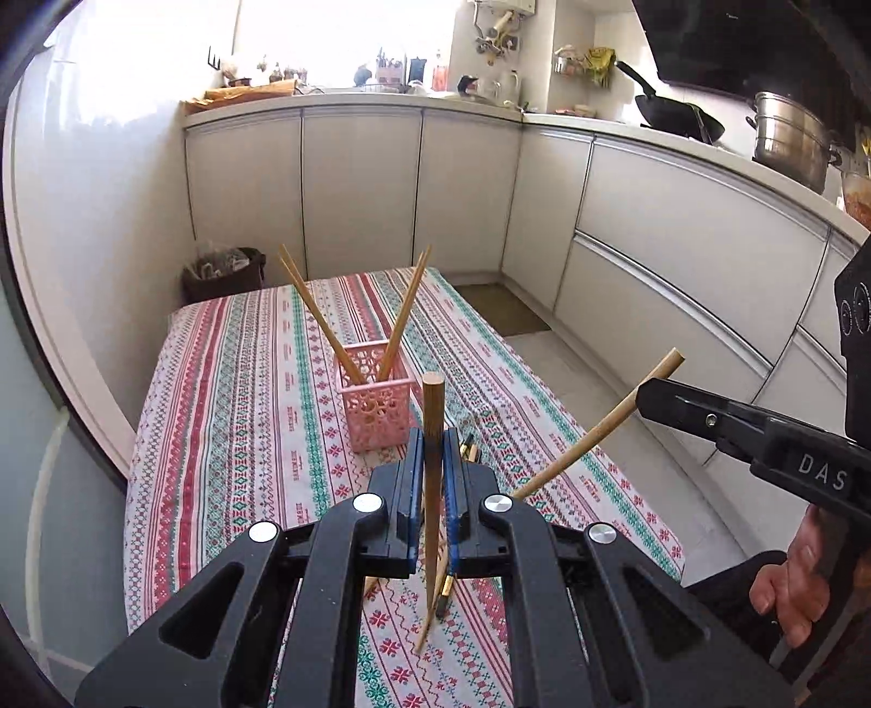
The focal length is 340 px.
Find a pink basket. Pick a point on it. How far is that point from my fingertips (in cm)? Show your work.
Where the fingertips would meet: at (435, 444), depth ≈ 13.1 cm
Pink basket: at (376, 409), depth ≈ 33.9 cm
Ahead = object depth - fingertip depth = 33.9 - 13.1 = 20.8 cm
Right of the fingertips ≈ -6.0 cm
Down from the fingertips ≈ 1.9 cm
Distance = √(ahead² + right² + down²) = √(20.8² + (-6.0)² + 1.9²) = 21.7 cm
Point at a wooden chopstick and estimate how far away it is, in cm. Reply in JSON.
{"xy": [394, 342], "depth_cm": 36.4}
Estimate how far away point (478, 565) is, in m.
0.066
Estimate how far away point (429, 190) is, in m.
1.101
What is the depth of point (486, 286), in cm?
145.2
